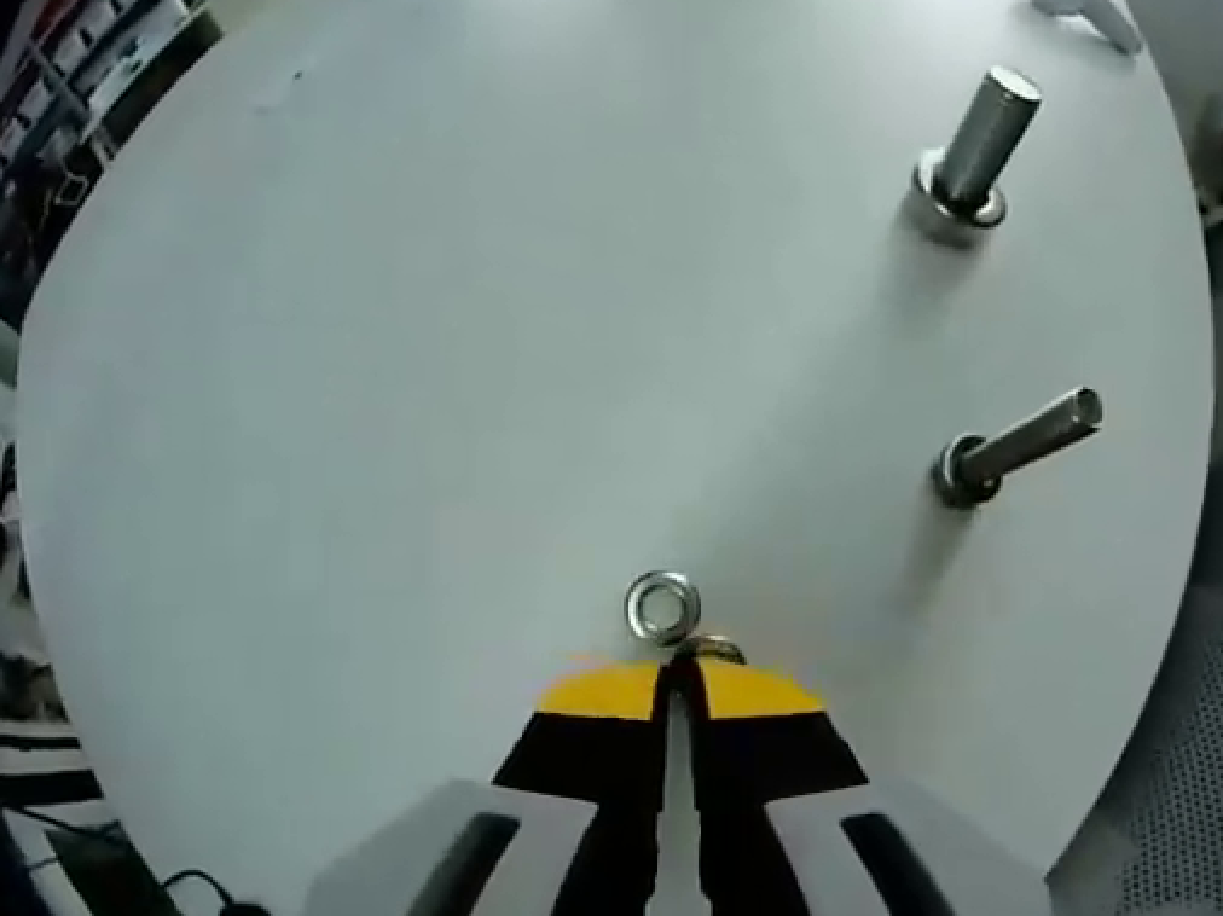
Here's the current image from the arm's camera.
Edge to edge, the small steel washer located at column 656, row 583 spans 2.0 cm.
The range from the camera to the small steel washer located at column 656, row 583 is 13.0 cm.
